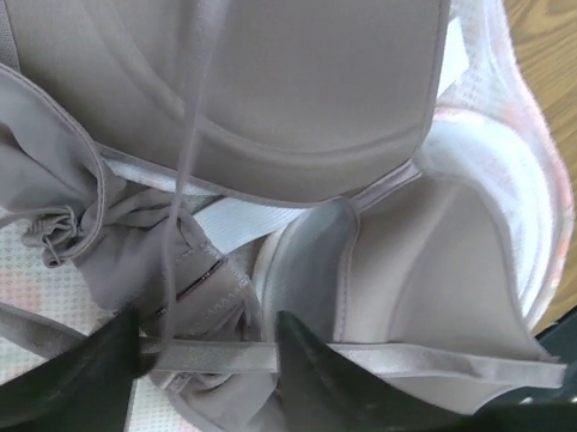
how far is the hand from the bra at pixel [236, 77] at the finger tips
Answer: 7.4 centimetres from the fingertips.
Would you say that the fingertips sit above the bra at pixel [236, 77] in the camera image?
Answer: No.
